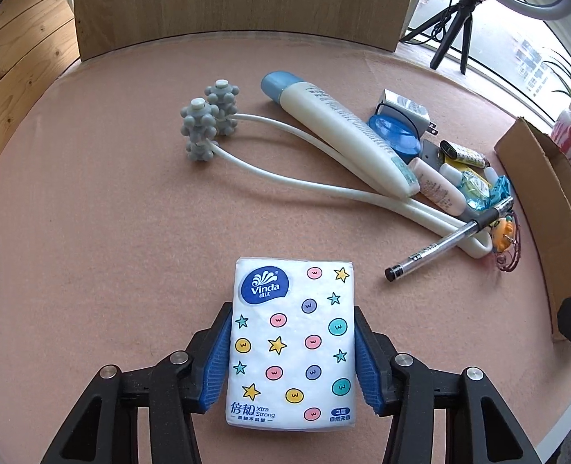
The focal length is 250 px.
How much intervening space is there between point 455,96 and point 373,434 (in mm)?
427

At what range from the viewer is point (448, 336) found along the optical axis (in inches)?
5.01

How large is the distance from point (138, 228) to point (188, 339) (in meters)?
0.074

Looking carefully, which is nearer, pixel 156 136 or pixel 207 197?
pixel 207 197

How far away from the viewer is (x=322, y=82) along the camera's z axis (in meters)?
0.228

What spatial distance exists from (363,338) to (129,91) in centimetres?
29.9

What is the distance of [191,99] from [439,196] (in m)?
0.222

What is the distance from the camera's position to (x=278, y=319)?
0.096 m

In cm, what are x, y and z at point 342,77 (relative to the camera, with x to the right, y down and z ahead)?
(6.1, -17.2, 23.8)

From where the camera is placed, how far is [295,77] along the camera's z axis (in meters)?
0.178

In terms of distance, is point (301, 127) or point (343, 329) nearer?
point (343, 329)

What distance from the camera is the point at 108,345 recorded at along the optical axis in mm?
105

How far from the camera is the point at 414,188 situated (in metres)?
0.136

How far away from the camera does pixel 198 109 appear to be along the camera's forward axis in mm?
129

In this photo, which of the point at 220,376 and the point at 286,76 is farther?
the point at 286,76

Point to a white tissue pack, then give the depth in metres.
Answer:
(293, 341), 0.091 metres

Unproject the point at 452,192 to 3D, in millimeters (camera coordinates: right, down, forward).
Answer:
(123, -31, 155)

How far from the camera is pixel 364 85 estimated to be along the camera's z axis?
0.777 ft
